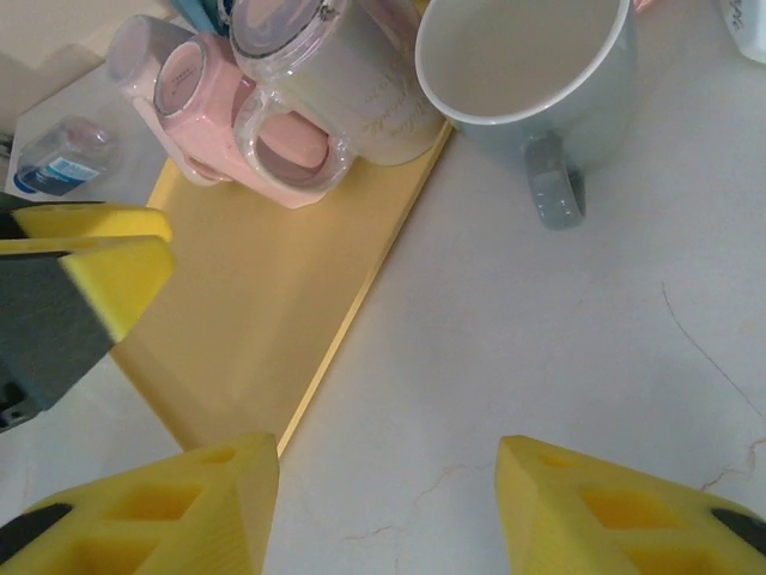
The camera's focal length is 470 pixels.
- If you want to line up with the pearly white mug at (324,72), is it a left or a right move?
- left
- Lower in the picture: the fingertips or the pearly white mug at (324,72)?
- the fingertips
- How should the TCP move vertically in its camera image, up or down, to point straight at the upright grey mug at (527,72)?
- up
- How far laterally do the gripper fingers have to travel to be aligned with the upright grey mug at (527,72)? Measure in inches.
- right 2.1 inches
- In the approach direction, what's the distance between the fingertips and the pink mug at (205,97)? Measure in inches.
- 8.1 inches
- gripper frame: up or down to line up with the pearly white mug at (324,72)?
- up
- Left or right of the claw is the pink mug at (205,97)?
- left
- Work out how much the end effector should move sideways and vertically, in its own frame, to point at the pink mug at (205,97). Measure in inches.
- left 3.9 inches, then up 2.0 inches
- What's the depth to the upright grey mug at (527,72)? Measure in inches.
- 7.1 inches
